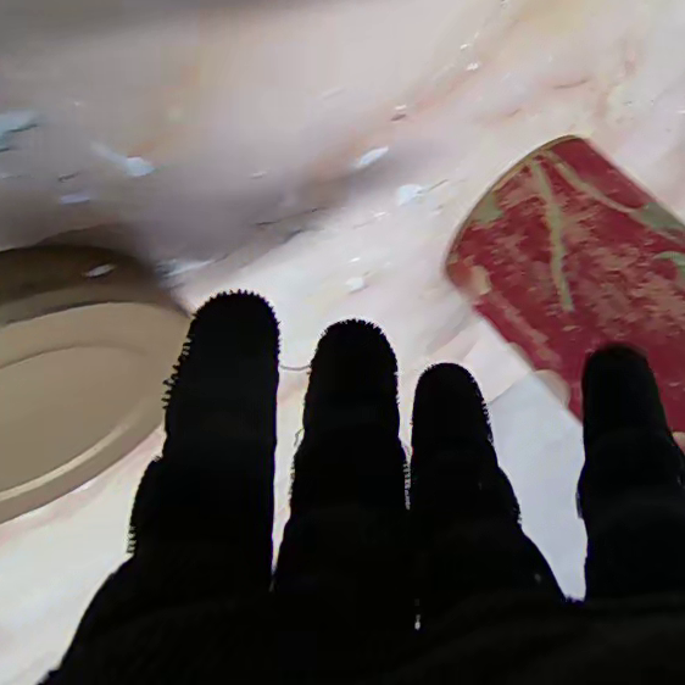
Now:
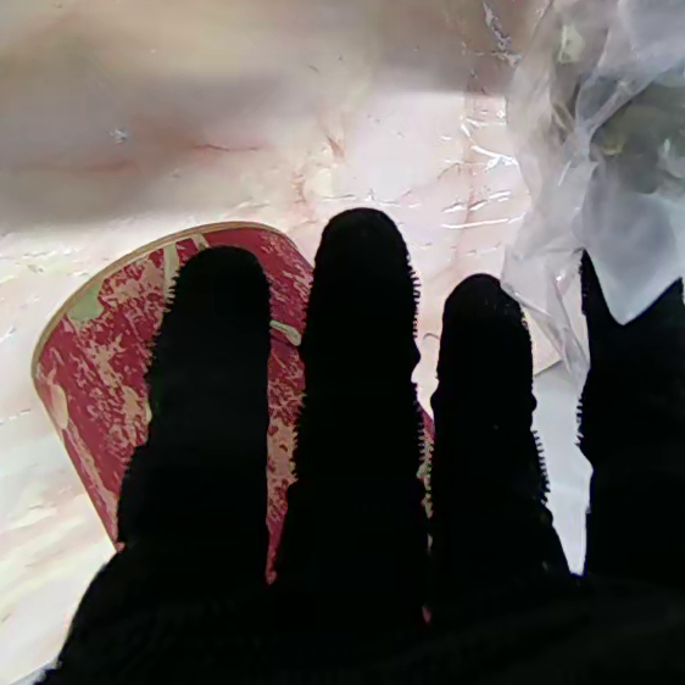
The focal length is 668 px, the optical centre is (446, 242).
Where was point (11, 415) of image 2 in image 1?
[429, 290]
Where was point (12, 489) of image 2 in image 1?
[418, 343]
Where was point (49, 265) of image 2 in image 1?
[471, 185]
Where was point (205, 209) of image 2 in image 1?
[552, 130]
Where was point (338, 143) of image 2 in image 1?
[631, 63]
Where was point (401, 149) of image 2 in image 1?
[667, 57]
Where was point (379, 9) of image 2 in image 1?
out of view
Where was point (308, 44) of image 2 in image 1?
out of view
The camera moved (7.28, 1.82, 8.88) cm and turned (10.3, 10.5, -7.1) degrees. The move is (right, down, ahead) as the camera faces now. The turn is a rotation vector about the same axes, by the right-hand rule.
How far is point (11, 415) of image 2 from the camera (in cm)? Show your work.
Match in image 1: (429, 290)
Lens distortion: small
With the camera's turn undone = (429, 290) rotated by (-10.3, -10.5, 7.1) degrees = (288, 406)
Shift in x = 288 − 11 = 277 px
Pixels from centre = 288 − 446 = -158 px
Depth = (focal length × move right − pixels from centre × move ahead) ÷ shift = (668 × 7.28 − (-158) × 8.88) ÷ 277 = (4863.04 − (-1403.04)) ÷ 277 = 6266.08 ÷ 277 = 22.6 cm
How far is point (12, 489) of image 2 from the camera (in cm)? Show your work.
Match in image 1: (418, 343)
Lens distortion: small
With the camera's turn undone = (418, 343) rotated by (-10.3, -10.5, 7.1) degrees = (268, 463)
Shift in x = 268 − 12 = 256 px
Pixels from centre = 268 − 446 = -178 px
Depth = (focal length × move right − pixels from centre × move ahead) ÷ shift = (668 × 7.28 − (-178) × 8.88) ÷ 256 = (4863.04 − (-1580.64)) ÷ 256 = 6443.68 ÷ 256 = 25.2 cm
